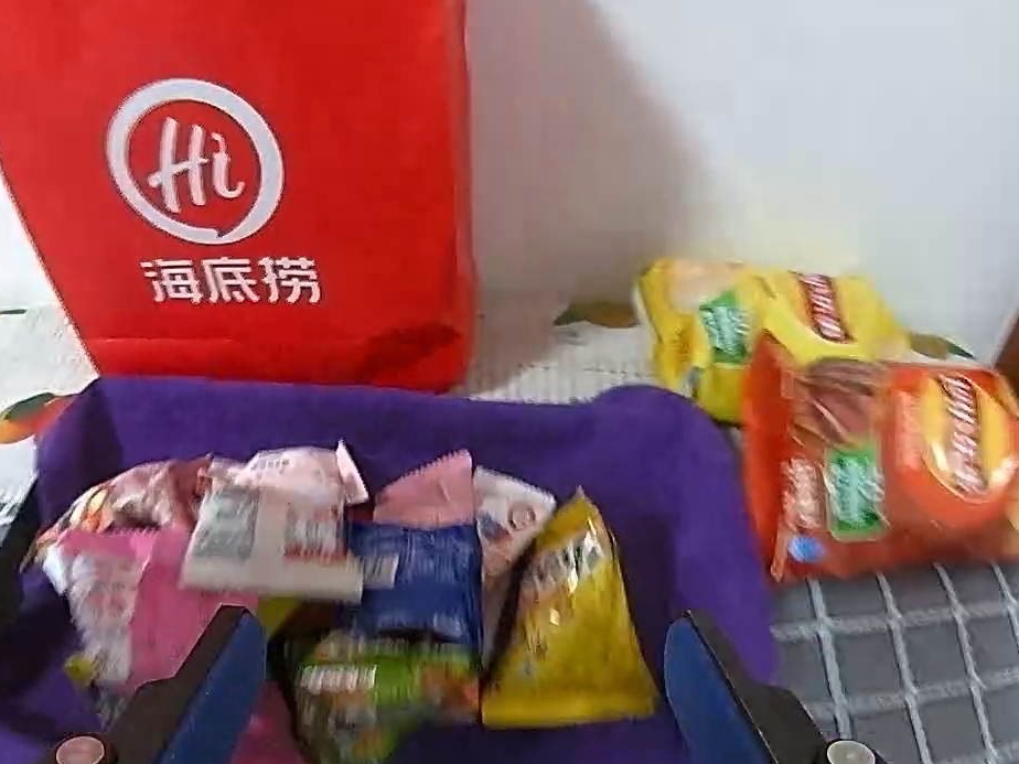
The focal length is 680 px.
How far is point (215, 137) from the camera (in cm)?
24.4
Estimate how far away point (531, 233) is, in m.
0.41
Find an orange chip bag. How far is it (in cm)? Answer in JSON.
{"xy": [878, 464], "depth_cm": 26.9}
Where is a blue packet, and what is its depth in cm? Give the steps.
Location: (425, 574)
Edges: (364, 585), (479, 587)
Apparent size = sqrt((479 - 364)**2 + (587 - 585)**2) = 115 px
Actual size ~ 4.3 cm
Depth = focal length * actual size / apparent size = 680 * 4.3 / 115 = 25.4 cm
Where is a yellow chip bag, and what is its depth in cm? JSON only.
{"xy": [571, 658], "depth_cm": 23.1}
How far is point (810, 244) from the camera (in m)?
0.40
